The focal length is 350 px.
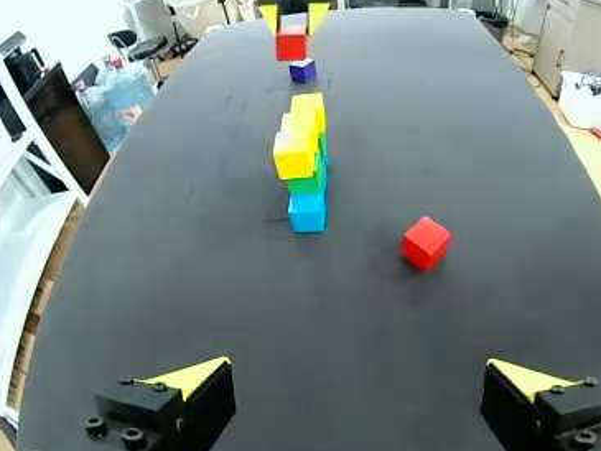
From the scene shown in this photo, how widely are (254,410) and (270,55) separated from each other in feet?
2.011

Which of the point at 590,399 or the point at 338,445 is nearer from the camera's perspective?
the point at 590,399

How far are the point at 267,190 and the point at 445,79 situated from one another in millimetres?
339

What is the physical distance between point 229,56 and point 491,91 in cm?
51.3

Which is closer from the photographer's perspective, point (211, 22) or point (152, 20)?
point (211, 22)

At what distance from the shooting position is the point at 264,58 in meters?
0.620

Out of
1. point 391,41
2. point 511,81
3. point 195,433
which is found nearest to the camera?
point 195,433

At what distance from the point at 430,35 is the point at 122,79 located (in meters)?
1.904

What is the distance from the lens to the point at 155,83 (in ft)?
7.186

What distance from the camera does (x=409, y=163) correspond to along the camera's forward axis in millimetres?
376

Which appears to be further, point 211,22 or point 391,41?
point 211,22

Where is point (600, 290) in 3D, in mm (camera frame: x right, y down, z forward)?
(282, 61, 234)

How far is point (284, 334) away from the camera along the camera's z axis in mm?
280

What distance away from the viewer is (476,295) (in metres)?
0.266

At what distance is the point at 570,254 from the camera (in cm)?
26.6

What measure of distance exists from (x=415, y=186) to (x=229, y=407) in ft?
1.006

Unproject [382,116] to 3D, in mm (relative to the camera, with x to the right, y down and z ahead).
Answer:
(107, -148, 440)

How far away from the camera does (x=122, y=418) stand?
6.8cm

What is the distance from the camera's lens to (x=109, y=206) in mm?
428

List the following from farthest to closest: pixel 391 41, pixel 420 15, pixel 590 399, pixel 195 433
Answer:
pixel 420 15, pixel 391 41, pixel 195 433, pixel 590 399

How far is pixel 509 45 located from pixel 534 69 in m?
0.455

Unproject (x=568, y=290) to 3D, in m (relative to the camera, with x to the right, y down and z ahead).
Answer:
(0.244, 0.059, 0.244)

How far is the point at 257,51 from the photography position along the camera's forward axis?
649 millimetres
